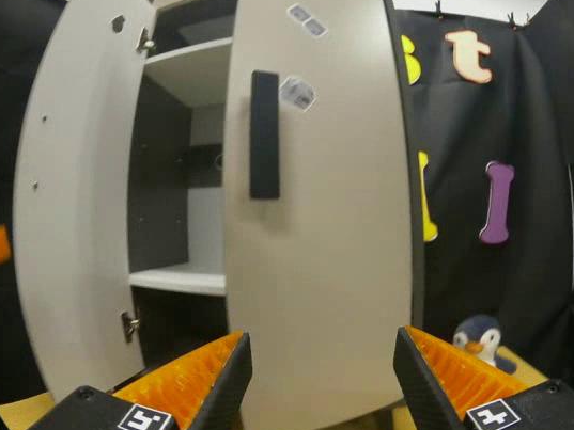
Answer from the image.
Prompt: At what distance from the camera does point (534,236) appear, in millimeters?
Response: Approximately 852 mm.

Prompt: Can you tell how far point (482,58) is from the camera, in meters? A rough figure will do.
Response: I'd say 0.90 m.

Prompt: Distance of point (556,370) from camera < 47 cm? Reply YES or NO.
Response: NO

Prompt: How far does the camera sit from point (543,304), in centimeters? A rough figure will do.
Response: Looks like 82 cm.

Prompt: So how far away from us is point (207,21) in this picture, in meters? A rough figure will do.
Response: About 0.61 m.

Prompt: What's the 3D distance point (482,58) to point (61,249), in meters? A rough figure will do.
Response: ~1.39 m

